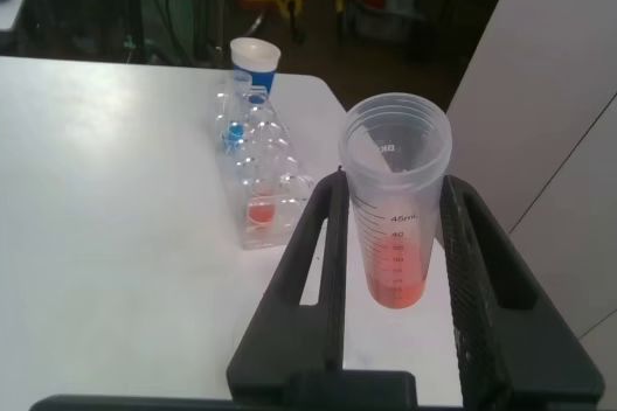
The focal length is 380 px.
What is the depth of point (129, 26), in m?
1.15
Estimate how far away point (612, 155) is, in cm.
104.6
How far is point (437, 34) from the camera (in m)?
3.25
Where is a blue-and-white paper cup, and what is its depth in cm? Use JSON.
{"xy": [256, 55], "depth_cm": 61.9}
